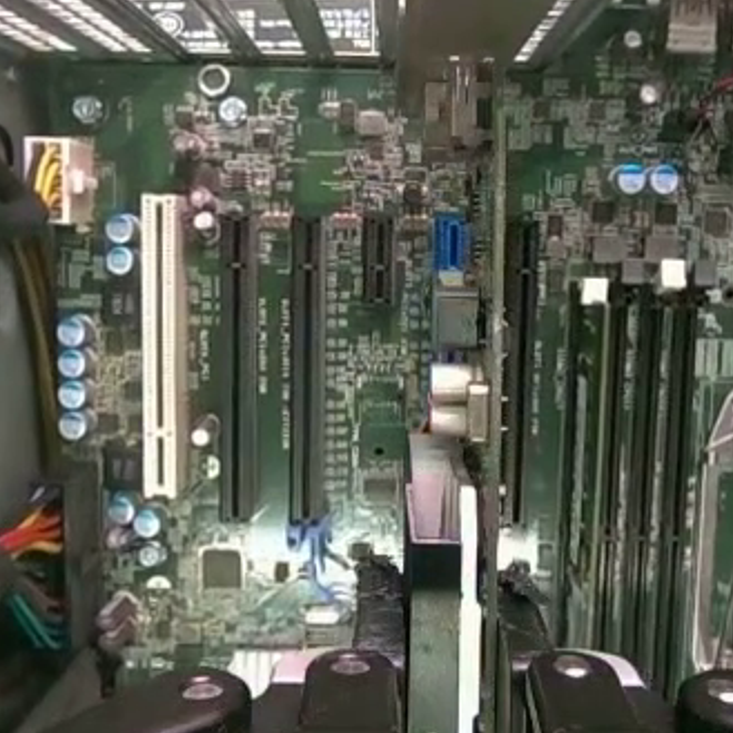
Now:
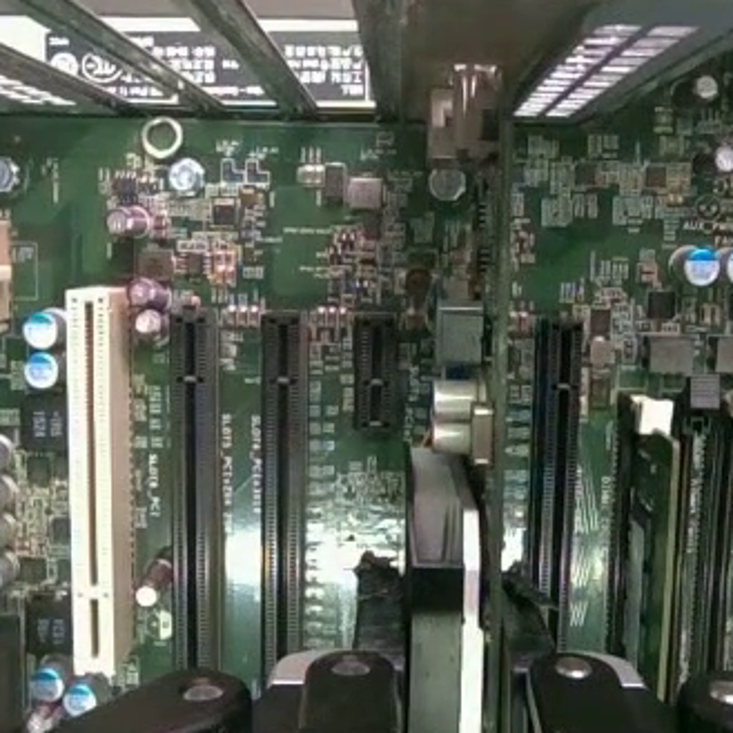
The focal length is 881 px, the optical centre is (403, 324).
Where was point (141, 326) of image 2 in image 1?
[199, 223]
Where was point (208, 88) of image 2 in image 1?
[253, 40]
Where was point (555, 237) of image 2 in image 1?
[519, 158]
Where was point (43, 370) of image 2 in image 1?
[121, 260]
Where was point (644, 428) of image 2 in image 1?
[587, 300]
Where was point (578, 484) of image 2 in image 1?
[537, 353]
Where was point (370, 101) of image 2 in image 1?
[376, 51]
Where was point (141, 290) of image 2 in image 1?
[199, 195]
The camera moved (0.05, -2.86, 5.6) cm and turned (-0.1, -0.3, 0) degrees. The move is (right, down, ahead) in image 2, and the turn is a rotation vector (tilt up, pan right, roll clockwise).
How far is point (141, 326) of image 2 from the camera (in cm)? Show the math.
Match in image 1: (199, 223)
Lens distortion: small
Without the rotation = (199, 223) rotated by (0.1, 0.3, 0) degrees = (204, 222)
Parallax in y = 222 − 326 = -104 px
Pixels from centre = 222 − 324 = -102 px
Depth = (focal length × move down − pixels from centre × move ahead) ÷ parallax = (881 × (-2.86) − (-102) × 5.6) ÷ (-104) = (-2519.66 − (-571.2)) ÷ (-104) = -1948.46 ÷ (-104) = 18.7 cm
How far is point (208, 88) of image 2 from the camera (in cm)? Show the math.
Match in image 1: (253, 40)
Lens distortion: small
Without the rotation = (253, 40) rotated by (0.1, 0.3, 0) degrees = (258, 39)
Parallax in x = 258 − 208 = 50 px
Pixels from centre = 258 − 403 = -145 px
Depth = (focal length × move right − pixels from centre × move ahead) ÷ parallax = (881 × 0.05 − (-145) × 5.6) ÷ 50 = (44.05 − (-812)) ÷ 50 = 856.05 ÷ 50 = 17.1 cm
